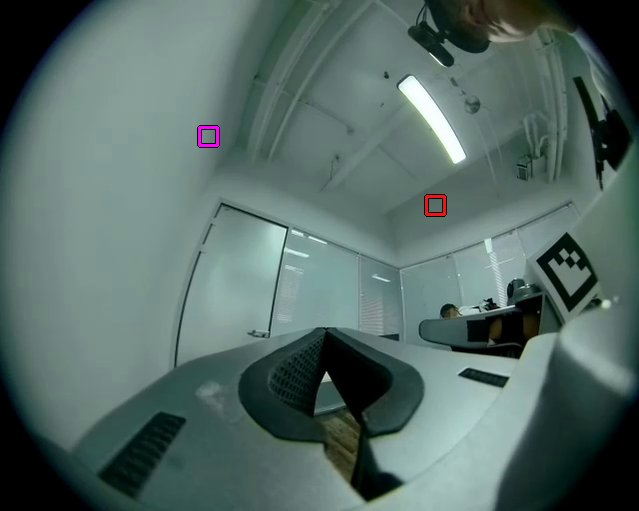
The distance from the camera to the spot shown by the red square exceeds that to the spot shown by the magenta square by one hundred sixty-six centimetres.
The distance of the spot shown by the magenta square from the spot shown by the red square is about three hundred ninety-one centimetres.
